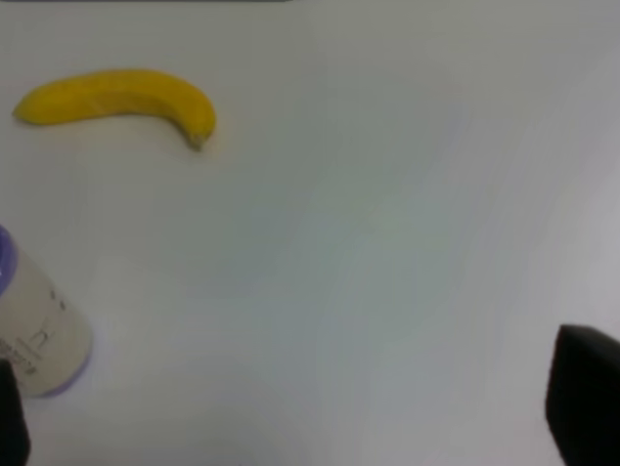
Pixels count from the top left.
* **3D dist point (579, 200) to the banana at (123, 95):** 36.5 centimeters
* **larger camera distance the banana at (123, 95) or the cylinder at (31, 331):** The banana
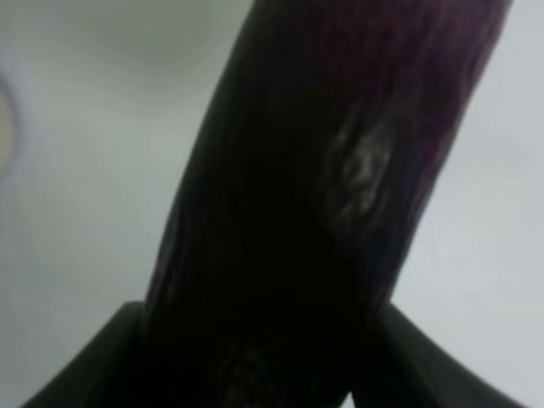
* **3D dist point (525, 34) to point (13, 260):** 25.5 centimeters
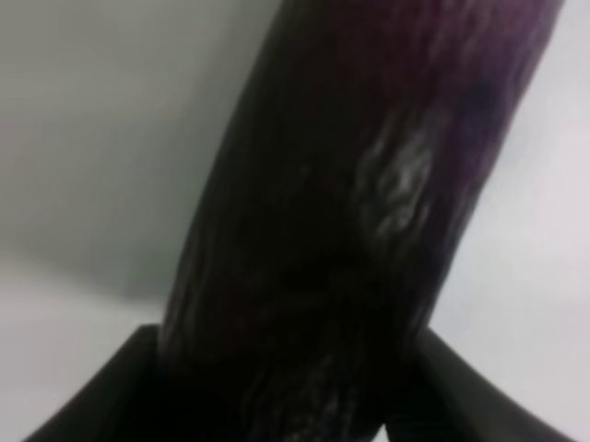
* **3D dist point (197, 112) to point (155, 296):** 4.7 centimeters
